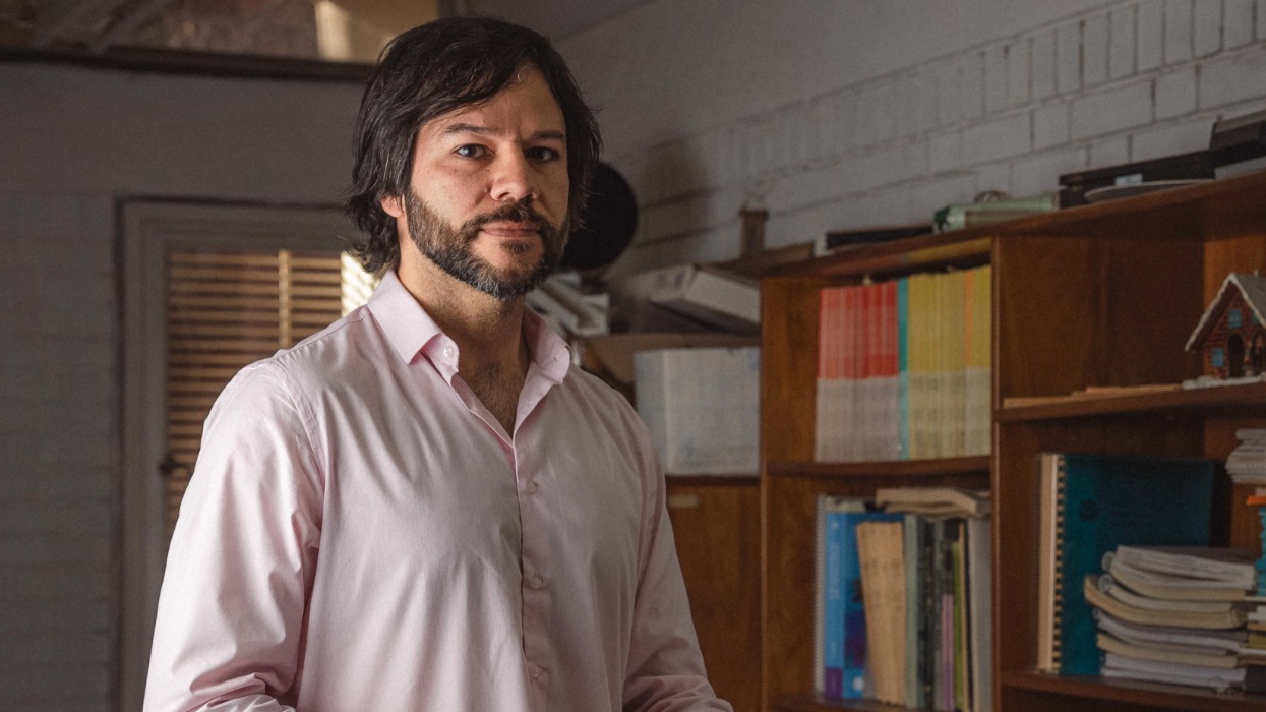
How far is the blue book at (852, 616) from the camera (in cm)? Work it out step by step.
Endpoints: (862, 511), (857, 698)
Physical size ≈ 37.7 cm
Size in pixels = √((862 - 857)² + (698 - 511)²) = 187 px
Focal length ≈ 1660 px
Distance from the camera = focal length · physical size / size in pixels = 1660 · 37.7 / 187 = 334.7 cm
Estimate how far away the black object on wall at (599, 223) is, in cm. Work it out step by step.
Endpoints: (618, 171), (581, 272)
Physical size ≈ 27.2 cm
Size in pixels = √((618 - 581)² + (272 - 171)²) = 108 px
Distance from the camera = focal length · physical size / size in pixels = 1660 · 27.2 / 108 = 418.1 cm
